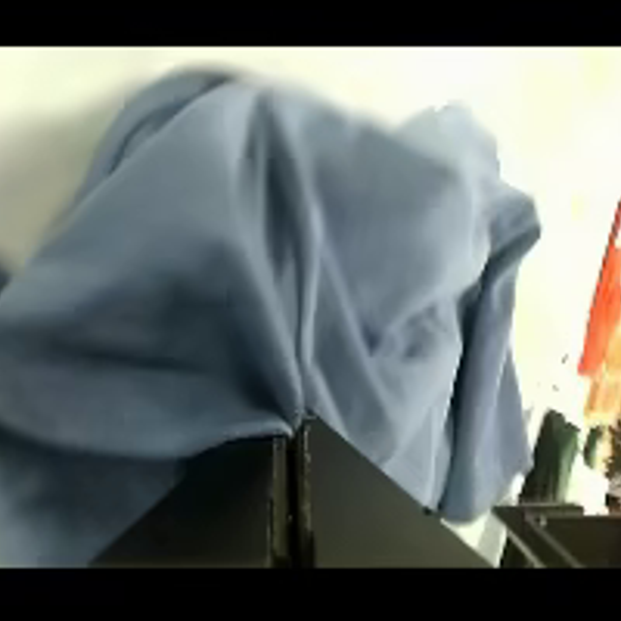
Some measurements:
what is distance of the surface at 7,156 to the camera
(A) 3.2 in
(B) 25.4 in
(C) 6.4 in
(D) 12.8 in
(C) 6.4 in
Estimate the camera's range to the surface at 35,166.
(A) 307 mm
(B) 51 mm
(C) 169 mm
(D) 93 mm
(C) 169 mm
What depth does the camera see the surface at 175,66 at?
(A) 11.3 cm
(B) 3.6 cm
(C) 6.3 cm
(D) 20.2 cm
(D) 20.2 cm
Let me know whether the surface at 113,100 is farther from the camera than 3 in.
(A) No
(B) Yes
(B) Yes
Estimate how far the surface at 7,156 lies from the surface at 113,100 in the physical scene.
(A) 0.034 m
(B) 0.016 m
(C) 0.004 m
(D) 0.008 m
(A) 0.034 m
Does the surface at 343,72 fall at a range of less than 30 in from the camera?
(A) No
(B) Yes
(B) Yes
